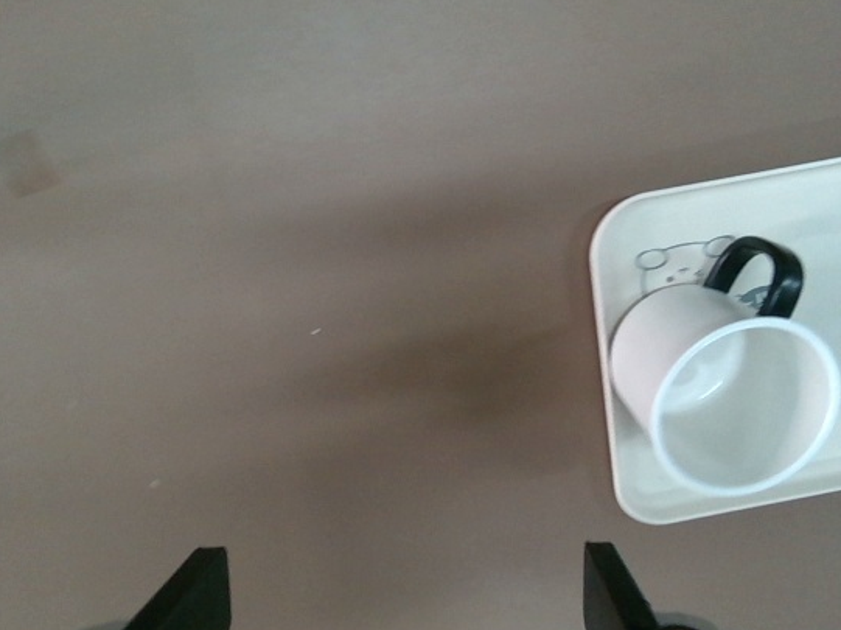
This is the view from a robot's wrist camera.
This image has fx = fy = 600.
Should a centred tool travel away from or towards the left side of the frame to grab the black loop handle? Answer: away from
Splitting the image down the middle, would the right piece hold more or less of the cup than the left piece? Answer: more
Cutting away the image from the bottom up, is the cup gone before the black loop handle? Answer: yes
